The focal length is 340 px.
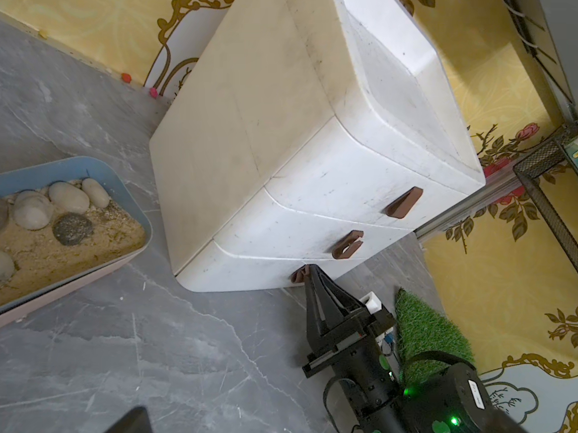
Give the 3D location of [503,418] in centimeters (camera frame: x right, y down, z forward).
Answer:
(5.5, 4.8, 7.9)

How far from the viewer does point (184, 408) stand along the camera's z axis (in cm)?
29.0

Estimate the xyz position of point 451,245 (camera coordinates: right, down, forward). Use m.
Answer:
(0.432, 0.073, 0.858)

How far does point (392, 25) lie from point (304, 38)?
0.537 ft

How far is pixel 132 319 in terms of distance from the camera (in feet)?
0.988

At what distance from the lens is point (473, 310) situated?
30.47 inches

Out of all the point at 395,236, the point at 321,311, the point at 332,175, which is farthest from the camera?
the point at 395,236

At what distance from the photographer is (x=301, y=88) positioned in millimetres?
239

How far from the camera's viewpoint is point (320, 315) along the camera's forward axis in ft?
1.210

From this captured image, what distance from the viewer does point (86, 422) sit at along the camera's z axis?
24.4 cm

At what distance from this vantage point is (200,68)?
349 mm

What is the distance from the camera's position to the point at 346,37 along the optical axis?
0.216 meters

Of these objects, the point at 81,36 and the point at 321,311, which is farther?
the point at 81,36

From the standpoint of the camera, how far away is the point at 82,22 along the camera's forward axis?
420 mm

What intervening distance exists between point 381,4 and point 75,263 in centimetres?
34.3

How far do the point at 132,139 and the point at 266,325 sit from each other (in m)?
0.254

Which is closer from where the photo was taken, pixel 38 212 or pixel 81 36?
pixel 38 212

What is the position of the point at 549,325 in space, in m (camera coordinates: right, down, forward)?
(0.541, 0.213, 0.652)

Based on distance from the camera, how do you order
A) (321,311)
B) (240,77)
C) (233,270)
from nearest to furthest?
1. (240,77)
2. (233,270)
3. (321,311)

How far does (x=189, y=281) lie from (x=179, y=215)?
6.2cm

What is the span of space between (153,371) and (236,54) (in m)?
0.265

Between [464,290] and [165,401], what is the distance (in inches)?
29.49

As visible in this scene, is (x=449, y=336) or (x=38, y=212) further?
(x=449, y=336)
